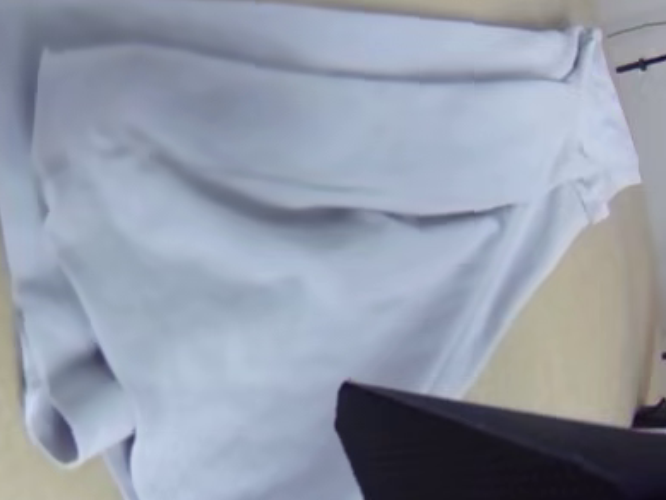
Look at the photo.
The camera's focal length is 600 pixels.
So how far away from us is the folded layers at (303, 153) in this picture?
Options: 0.122 m | 0.214 m | 0.655 m | 0.374 m
0.214 m
So how far away from us is the spot at (550, 384) in this picture?
Options: 0.422 m | 0.766 m
0.422 m
So how far away from us is the spot at (218, 394) in this picture?
Options: 0.578 m | 1.048 m | 0.318 m | 0.175 m
0.175 m
So how far away from us is the spot at (463, 470) in this picture?
Options: 0.147 m | 0.568 m | 0.289 m | 0.075 m
0.075 m
So how far away from us is the spot at (48, 139) in this picture?
Options: 0.141 m | 0.240 m
0.141 m
So how far away from us is the spot at (55, 74) in this picture?
Options: 0.237 m | 0.390 m | 0.144 m | 0.643 m
0.144 m
